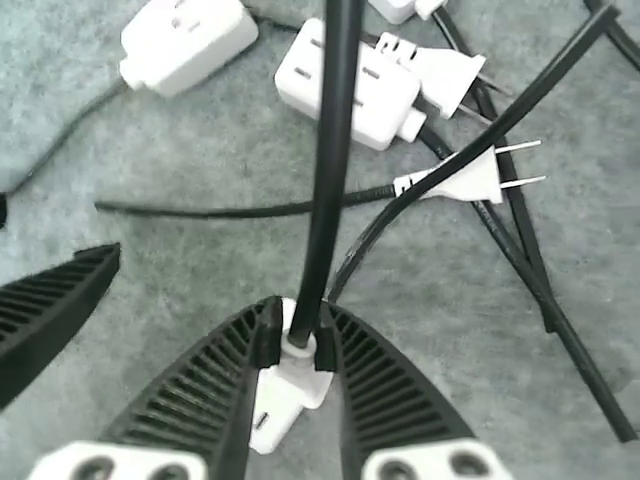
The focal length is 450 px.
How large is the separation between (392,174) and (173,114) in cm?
9.6

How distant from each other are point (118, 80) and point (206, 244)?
8.3 centimetres

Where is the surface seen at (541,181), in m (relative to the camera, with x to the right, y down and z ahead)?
(0.085, -0.020, 0.171)

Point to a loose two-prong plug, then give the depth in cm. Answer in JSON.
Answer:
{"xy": [465, 182], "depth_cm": 16.3}

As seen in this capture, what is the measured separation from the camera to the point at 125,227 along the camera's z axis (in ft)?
0.634

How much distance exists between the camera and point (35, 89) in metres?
0.205

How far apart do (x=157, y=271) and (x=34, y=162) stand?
0.077 meters

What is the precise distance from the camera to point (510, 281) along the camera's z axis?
0.556 ft

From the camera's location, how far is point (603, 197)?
0.168m

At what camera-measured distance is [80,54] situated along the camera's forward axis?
203 millimetres

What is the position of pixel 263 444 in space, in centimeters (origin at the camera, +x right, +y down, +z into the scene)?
(-1.8, 7.3, 15.9)

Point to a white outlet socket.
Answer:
(285, 395)

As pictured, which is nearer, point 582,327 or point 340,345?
point 340,345

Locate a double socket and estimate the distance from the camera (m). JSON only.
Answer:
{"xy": [376, 97], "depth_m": 0.163}

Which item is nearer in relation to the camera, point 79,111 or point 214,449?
point 214,449

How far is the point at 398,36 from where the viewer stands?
184 mm

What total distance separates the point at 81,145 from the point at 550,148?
193 mm

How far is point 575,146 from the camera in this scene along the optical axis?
0.170 meters

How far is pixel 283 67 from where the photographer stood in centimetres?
16.5

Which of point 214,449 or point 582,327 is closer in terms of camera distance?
point 214,449
